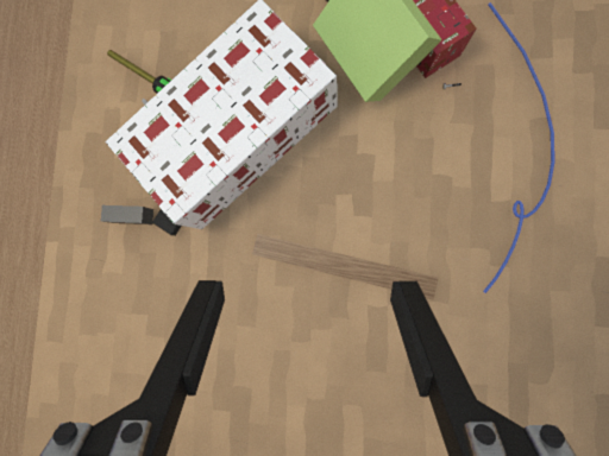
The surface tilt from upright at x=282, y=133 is 1°.
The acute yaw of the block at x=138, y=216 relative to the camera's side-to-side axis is 3°.
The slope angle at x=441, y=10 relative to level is 0°.
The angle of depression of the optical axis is 83°.
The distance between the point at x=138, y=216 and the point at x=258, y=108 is 0.193 meters.
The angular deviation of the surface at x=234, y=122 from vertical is 90°.
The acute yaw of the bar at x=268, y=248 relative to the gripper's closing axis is 14°.
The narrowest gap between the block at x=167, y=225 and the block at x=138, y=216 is 0.006 meters.
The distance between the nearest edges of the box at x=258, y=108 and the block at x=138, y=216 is 0.030 meters.
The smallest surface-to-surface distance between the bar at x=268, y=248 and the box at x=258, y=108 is 0.051 meters.
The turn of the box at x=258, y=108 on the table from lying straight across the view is 42°.
